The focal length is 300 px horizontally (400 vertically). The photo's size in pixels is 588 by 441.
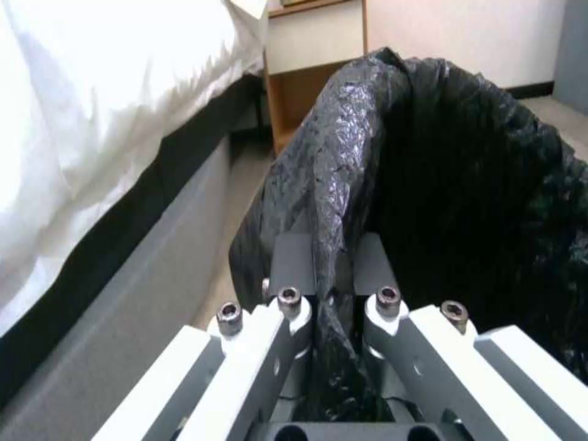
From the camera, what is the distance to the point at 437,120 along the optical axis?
0.18m

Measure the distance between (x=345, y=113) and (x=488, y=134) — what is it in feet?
0.34

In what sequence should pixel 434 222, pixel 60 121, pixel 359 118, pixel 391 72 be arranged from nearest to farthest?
pixel 359 118 < pixel 391 72 < pixel 434 222 < pixel 60 121

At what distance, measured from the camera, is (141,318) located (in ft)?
1.68

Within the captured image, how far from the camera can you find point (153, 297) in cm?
54.2

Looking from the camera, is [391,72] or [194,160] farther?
[194,160]

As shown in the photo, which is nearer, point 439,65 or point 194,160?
point 439,65

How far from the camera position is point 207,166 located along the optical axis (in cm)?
81.9

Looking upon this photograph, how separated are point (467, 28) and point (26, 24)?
5.021 feet

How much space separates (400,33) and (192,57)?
1.08 meters

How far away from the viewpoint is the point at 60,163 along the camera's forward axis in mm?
332

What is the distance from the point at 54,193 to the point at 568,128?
148.7 centimetres

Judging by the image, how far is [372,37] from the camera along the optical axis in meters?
1.38

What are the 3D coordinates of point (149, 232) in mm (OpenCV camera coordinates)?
(-278, 11, 573)

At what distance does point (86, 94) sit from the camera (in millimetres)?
367

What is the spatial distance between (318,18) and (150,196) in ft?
2.67

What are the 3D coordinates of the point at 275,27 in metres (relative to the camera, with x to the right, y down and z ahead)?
(-0.073, -0.552, 1.114)

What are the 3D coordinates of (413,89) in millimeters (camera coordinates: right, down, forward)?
(67, -58, 169)

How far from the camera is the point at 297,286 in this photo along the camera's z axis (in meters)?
0.11

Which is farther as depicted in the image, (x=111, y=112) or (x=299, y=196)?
(x=111, y=112)

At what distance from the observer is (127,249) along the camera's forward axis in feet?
1.68

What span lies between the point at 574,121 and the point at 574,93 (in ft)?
0.39

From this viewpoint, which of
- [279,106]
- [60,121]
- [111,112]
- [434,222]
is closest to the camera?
[434,222]
